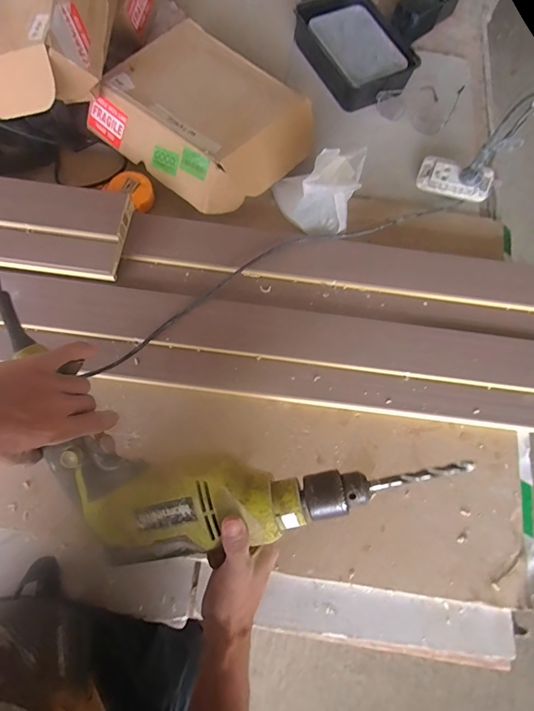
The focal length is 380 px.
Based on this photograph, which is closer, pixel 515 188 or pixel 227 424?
pixel 227 424

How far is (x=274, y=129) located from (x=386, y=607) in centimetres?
63.8

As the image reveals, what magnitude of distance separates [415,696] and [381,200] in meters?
1.41

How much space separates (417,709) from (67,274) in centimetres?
151.2

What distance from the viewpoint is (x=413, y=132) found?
677 mm

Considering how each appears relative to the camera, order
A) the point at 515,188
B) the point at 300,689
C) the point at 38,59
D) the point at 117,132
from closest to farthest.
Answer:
1. the point at 38,59
2. the point at 117,132
3. the point at 300,689
4. the point at 515,188

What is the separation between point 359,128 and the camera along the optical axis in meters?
0.69

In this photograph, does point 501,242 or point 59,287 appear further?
point 501,242

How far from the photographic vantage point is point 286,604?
44.6cm

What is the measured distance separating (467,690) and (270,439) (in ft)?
4.26

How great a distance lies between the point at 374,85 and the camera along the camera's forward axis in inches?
26.03

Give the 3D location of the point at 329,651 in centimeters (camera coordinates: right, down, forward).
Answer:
(19.0, 90.2, 119.0)

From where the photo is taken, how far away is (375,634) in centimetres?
44.4

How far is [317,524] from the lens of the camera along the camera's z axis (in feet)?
1.54

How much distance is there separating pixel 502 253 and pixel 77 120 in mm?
718

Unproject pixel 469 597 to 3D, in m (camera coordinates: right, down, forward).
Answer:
(0.235, 0.282, 0.454)

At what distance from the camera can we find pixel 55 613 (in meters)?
0.38

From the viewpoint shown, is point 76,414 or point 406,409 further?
point 406,409

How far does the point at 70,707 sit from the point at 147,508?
0.14 metres

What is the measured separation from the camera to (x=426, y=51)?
0.76 meters

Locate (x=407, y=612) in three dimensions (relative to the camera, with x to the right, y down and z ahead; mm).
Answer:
(161, 296, 448)

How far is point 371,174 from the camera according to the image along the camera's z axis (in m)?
0.65

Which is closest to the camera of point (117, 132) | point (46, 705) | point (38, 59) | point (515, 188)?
point (46, 705)
